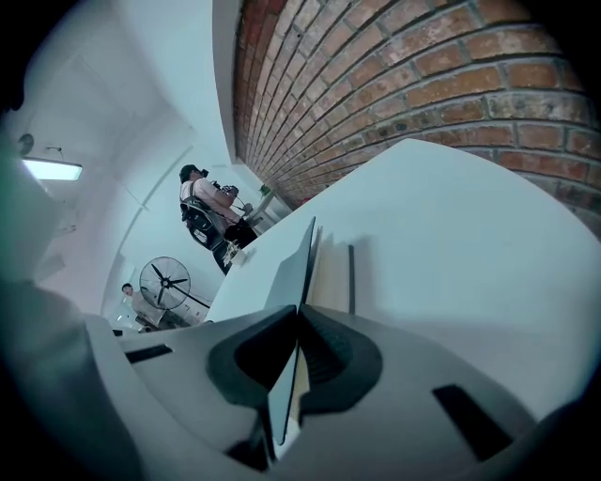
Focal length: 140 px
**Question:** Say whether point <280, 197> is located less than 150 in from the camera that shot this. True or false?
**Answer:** True.

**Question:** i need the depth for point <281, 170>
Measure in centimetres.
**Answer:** Around 118.7 cm.

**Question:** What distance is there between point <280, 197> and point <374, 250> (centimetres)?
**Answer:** Around 173.7 cm.

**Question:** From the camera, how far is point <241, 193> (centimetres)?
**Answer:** Around 211.9 cm.

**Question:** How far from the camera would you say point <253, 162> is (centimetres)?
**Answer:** Around 157.1 cm.

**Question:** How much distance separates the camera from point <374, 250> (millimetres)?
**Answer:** Around 168 mm.

